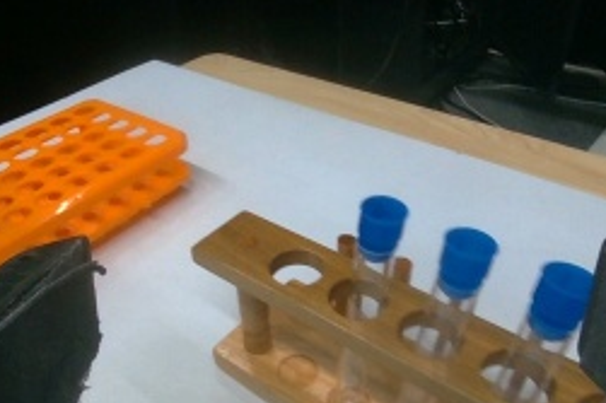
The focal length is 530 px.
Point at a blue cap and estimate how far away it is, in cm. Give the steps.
Position in the image: (382, 211)
Endpoints: (367, 260), (388, 198)
Span in pixels = sqrt((388 - 367)^2 + (260 - 198)^2) = 65 px
Actual span ≈ 2.2 cm
Distance from the camera = focal length * actual span / span in pixels = 530 * 2.2 / 65 = 17.9 cm
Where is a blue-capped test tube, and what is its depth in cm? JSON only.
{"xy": [472, 247], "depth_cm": 16.0}
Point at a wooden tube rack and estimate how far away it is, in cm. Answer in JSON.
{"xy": [276, 353], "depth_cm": 26.8}
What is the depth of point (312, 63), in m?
1.65
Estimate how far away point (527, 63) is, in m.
1.73
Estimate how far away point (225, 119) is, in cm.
51.0
